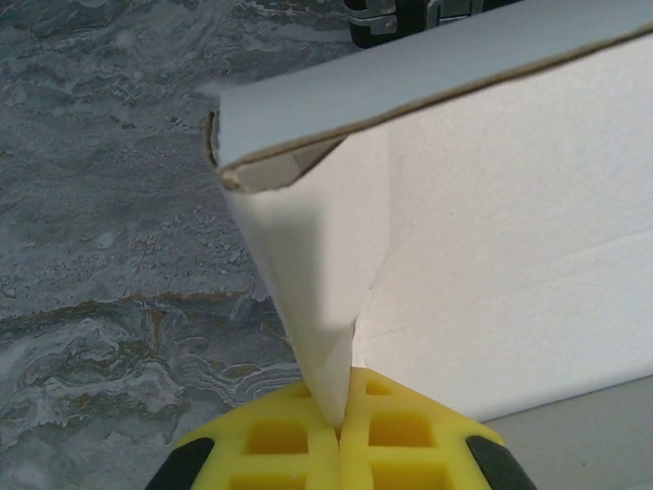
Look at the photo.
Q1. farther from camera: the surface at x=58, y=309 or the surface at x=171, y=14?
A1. the surface at x=171, y=14

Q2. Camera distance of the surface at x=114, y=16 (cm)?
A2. approximately 31.4 cm

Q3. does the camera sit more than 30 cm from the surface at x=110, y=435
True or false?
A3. false

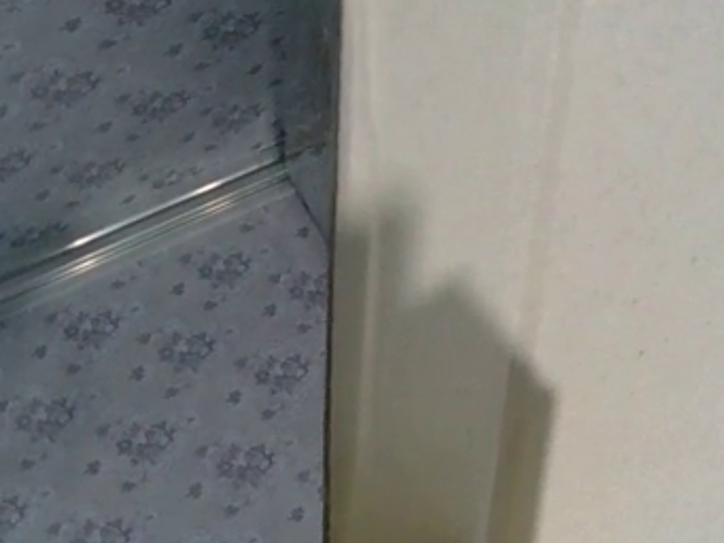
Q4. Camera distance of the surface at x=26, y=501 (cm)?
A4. approximately 68.3 cm

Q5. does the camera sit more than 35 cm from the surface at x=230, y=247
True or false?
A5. true

